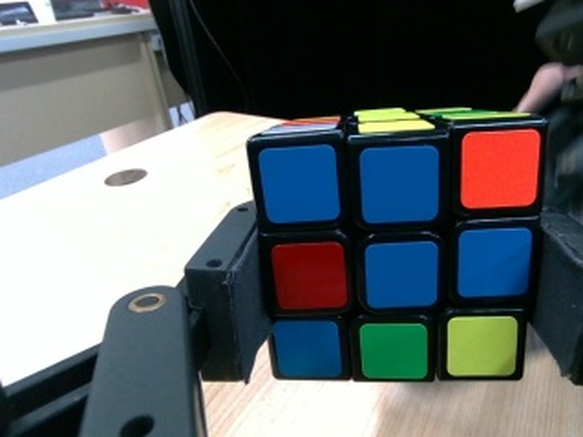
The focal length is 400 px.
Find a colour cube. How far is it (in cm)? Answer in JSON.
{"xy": [397, 191], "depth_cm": 8.0}
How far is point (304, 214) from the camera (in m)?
0.08
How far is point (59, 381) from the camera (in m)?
0.06
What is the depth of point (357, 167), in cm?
7.9
